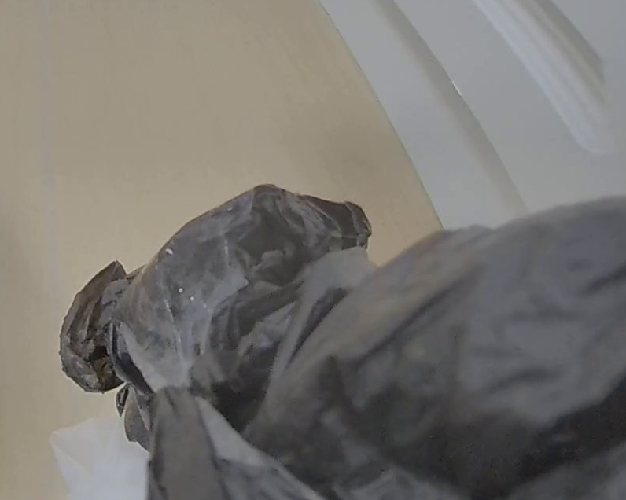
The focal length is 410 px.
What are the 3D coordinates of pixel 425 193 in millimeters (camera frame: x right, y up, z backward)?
(84, 41, -302)

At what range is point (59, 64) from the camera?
10.77 inches

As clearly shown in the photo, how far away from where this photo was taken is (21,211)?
8.83 inches

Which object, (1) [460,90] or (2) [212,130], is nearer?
(1) [460,90]

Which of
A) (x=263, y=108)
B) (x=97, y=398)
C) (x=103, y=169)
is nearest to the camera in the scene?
(x=97, y=398)

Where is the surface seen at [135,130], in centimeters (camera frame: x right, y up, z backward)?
(-12.6, 8.7, -26.8)

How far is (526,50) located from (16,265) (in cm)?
30.5

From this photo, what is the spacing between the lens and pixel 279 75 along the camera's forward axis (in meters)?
0.317

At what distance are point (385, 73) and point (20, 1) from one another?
1.165 ft

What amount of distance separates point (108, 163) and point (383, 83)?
217 millimetres

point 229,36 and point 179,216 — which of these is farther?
point 229,36

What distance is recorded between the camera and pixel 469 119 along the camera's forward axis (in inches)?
9.10

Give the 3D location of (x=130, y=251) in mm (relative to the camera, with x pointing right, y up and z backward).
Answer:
(-112, -1, -235)

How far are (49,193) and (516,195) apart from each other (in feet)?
0.935

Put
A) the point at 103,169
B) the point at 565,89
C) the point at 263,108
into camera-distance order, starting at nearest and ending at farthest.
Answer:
the point at 565,89 < the point at 103,169 < the point at 263,108

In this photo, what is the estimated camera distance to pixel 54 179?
0.781 ft

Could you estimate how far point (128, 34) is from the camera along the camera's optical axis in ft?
0.989

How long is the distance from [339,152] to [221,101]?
9.7cm

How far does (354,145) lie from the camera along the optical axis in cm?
30.6

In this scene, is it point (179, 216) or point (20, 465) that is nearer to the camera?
point (20, 465)

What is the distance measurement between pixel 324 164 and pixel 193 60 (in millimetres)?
141

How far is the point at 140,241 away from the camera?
0.782 feet

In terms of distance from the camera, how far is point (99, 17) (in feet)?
0.990
